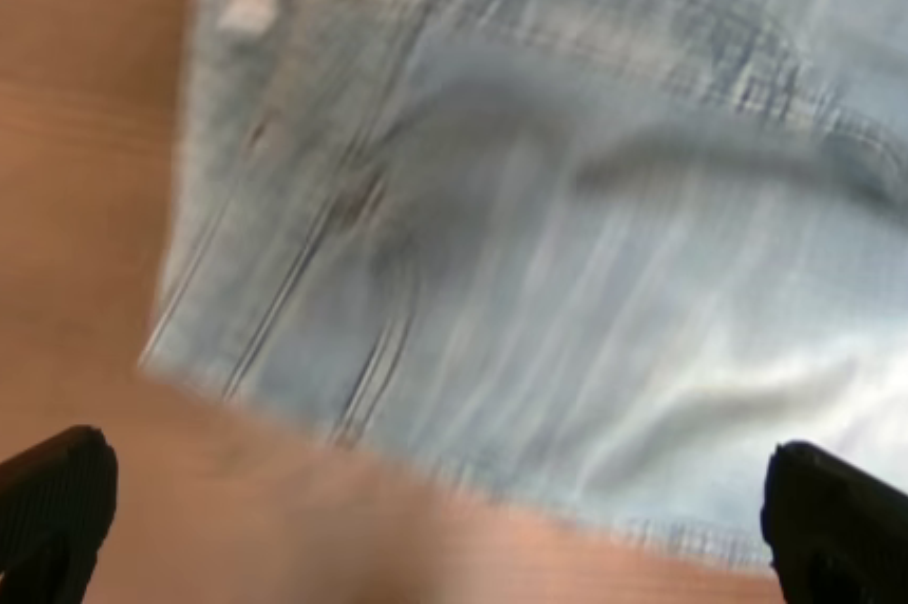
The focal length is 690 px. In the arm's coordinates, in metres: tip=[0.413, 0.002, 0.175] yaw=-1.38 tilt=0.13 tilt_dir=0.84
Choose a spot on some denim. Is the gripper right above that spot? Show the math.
Denim: at (645, 189)
Where the gripper would land: (479, 150)
Gap right in the picture ~ 0.065 m
Gap up in the picture ~ -0.013 m
Picture right, in the arm's axes = (cos(yaw), sin(yaw)) = (cos(-1.38), sin(-1.38)) = (0.190, -0.982)
Picture up, in the arm's axes = (-sin(yaw), cos(yaw)) = (0.982, 0.190)
Move = gap right * picture right + gap up * picture up = 0.065 * (0.190, -0.982) + (-0.013) * (0.982, 0.190) = (0.000, -0.066) m
Target = tip + move = (0.413, 0.002) + (0.000, -0.066) = (0.413, -0.064) m
Distance to move = sqrt(0.000**2 + (-0.066)**2) = 0.066 m
Lined up (within 0.02 m)? 0.066 >= 0.02, so no
